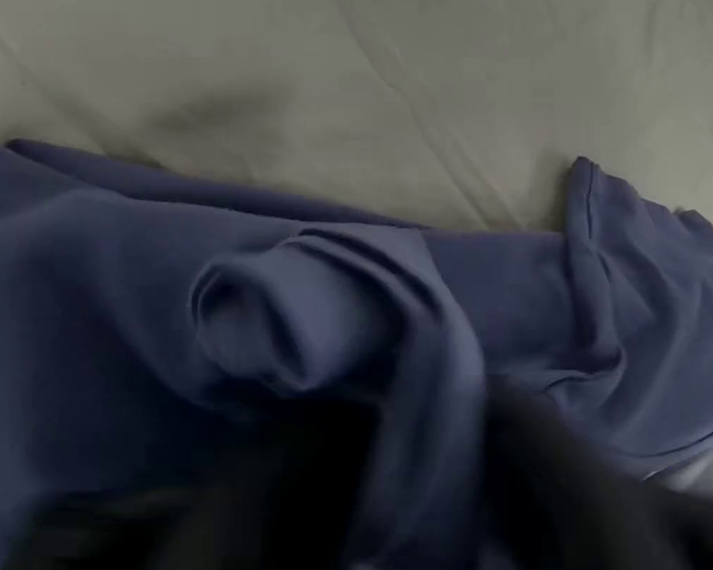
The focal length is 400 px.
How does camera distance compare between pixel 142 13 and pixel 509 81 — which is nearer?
pixel 142 13

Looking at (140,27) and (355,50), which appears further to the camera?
(355,50)

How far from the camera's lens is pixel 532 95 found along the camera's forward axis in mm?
169

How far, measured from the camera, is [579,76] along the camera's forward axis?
0.613 ft

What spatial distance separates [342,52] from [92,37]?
9.5 centimetres

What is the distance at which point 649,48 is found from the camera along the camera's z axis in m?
0.236

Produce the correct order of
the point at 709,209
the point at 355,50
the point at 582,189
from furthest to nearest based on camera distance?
the point at 709,209 > the point at 582,189 > the point at 355,50

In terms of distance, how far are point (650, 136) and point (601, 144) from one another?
72mm

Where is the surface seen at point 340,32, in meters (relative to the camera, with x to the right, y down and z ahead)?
(-0.009, -0.097, 0.135)

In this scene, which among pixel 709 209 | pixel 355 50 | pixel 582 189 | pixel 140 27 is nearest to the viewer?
pixel 140 27

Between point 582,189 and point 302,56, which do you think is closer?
point 302,56

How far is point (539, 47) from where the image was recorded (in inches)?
6.92

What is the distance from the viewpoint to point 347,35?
5.36 inches

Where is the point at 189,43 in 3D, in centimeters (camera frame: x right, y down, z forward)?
(-6.1, -7.9, 11.6)

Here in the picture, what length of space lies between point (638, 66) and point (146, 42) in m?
0.320

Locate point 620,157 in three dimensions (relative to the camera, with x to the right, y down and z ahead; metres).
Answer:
(0.155, -0.070, 0.193)

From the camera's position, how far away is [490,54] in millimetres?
161

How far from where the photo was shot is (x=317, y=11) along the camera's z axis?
0.432 feet

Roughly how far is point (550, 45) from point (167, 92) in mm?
200

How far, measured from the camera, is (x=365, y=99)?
0.139m

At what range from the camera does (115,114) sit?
0.353 feet

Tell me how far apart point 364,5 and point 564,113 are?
11.8 centimetres

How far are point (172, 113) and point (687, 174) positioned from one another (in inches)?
13.20
